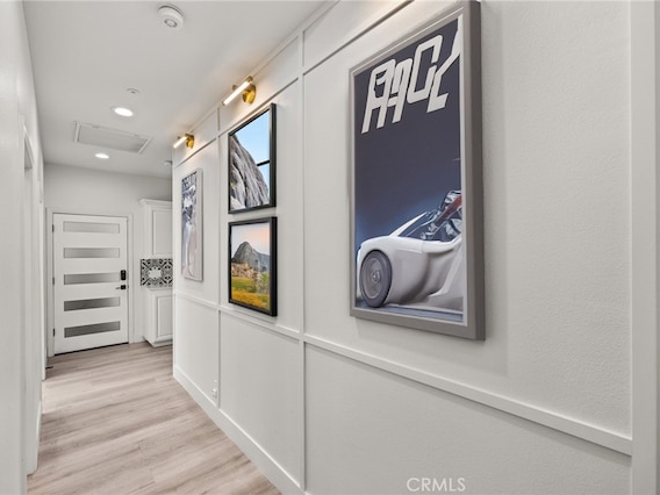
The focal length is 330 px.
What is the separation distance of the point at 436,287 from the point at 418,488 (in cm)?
79

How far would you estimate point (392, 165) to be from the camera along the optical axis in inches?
52.2

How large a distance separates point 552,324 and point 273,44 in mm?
2026

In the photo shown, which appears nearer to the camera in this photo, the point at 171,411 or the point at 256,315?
the point at 256,315

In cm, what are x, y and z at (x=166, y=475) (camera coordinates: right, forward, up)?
(-105, 207, -146)

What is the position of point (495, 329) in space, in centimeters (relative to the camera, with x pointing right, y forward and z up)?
(52, 107, -26)

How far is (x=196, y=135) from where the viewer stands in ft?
10.3

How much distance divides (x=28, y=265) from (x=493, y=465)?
8.29ft

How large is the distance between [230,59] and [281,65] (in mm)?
386

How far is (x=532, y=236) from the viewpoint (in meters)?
1.00

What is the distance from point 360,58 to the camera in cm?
151

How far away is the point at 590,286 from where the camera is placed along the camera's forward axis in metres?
0.90

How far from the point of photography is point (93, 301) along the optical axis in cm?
466

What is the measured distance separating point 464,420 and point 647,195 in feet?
2.76

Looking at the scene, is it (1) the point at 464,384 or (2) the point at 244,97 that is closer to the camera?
(1) the point at 464,384

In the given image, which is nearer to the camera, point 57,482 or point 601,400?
point 601,400

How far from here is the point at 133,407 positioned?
2.95 metres

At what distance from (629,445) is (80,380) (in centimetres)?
449

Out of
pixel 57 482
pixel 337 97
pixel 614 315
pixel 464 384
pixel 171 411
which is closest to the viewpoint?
pixel 614 315

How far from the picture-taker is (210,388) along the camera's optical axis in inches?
112

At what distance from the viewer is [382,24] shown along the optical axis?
1414mm

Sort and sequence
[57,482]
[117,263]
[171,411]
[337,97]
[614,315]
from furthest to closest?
[117,263] > [171,411] > [57,482] > [337,97] > [614,315]

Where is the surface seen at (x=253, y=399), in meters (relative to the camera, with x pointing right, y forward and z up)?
(-0.52, 2.24, -1.03)
